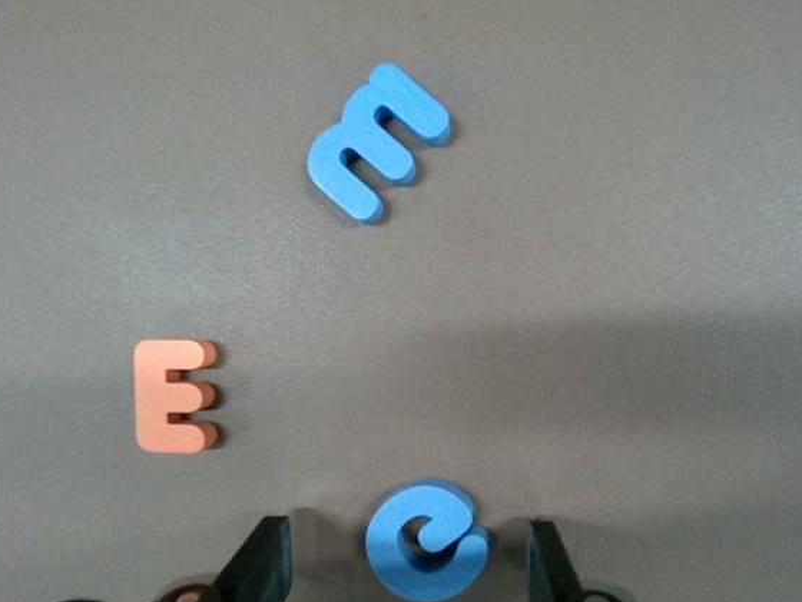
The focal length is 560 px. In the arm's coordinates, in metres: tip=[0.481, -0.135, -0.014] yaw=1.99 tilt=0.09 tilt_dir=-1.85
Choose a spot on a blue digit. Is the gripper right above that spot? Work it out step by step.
Blue digit: at (430, 578)
Where the gripper would land: (407, 558)
Offset right in the image ≈ 0.008 m
Offset up in the image ≈ 0.001 m
Image right, in the arm's axes = (cos(yaw), sin(yaw)) = (cos(1.99), sin(1.99)) = (-0.407, 0.913)
Image up, in the arm's axes = (-sin(yaw), cos(yaw)) = (-0.913, -0.407)
Move = offset right × image right + offset up × image up = 0.008 × (-0.407, 0.913) + 0.001 × (-0.913, -0.407) = (-0.004, 0.007) m
Goal = tip + move = (0.481, -0.135) + (-0.004, 0.007) = (0.477, -0.128) m
Distance to move = √((-0.004)² + 0.007²) = 0.008 m
Lined up (within 0.02 m)? 0.008 < 0.02, so yes
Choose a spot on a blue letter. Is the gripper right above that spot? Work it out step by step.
Blue letter: at (391, 92)
Where the gripper would land: (407, 558)
Offset right in the image ≈ 0.001 m
Offset up in the image ≈ 0.129 m
Image right, in the arm's axes = (cos(yaw), sin(yaw)) = (cos(1.99), sin(1.99)) = (-0.407, 0.913)
Image up, in the arm's axes = (-sin(yaw), cos(yaw)) = (-0.913, -0.407)
Move = offset right × image right + offset up × image up = 0.001 × (-0.407, 0.913) + 0.129 × (-0.913, -0.407) = (-0.118, -0.052) m
Goal = tip + move = (0.481, -0.135) + (-0.118, -0.052) = (0.363, -0.187) m
Distance to move = √((-0.118)² + (-0.052)²) = 0.129 m
Lined up (within 0.02 m)? 0.129 ≥ 0.02, so no
